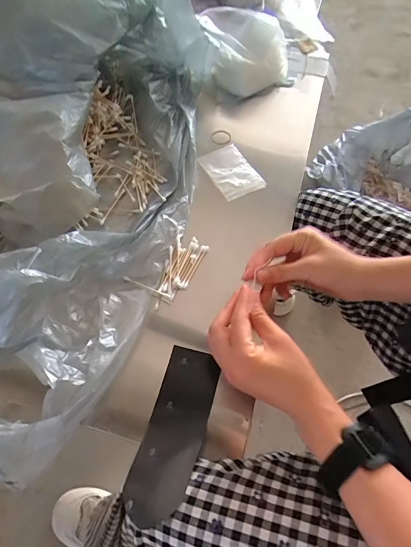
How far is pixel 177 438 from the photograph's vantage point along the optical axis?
37.1 centimetres

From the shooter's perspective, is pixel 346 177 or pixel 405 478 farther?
pixel 346 177

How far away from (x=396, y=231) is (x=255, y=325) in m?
0.24

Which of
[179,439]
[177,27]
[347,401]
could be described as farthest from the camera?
[347,401]

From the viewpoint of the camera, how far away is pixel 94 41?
513mm

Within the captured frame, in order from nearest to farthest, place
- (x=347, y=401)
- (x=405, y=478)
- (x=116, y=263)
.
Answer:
(x=405, y=478) → (x=116, y=263) → (x=347, y=401)

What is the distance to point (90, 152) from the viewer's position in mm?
568

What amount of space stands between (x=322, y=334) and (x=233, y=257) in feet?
1.63

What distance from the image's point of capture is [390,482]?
0.922ft

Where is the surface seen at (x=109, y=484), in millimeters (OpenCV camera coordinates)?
(-216, 474, 799)

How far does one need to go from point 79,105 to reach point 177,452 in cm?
45.5

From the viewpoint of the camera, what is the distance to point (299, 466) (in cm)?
34.8

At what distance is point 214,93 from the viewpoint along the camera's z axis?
0.67 m

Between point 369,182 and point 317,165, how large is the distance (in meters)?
0.18

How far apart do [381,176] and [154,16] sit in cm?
90.0

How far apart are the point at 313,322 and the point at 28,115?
803 mm

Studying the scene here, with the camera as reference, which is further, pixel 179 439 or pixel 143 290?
pixel 143 290

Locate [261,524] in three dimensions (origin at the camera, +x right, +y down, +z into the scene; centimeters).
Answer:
(4.7, 21.3, 30.1)

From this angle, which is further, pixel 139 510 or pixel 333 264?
pixel 333 264

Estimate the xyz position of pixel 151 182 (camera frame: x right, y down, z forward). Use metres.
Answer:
(-0.084, -0.141, 0.550)

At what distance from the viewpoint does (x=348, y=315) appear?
55.3 centimetres

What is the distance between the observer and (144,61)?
60.9 centimetres

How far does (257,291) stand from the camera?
379 millimetres
